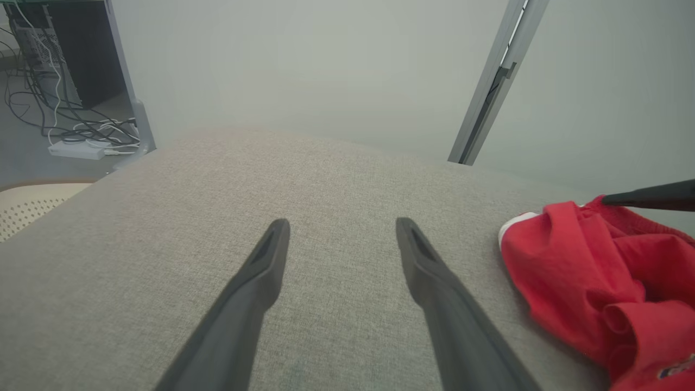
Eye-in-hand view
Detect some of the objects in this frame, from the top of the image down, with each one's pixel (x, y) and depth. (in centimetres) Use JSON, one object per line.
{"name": "black computer tower", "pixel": [79, 38], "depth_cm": 113.9}
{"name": "white power strip", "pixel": [82, 150], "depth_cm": 94.1}

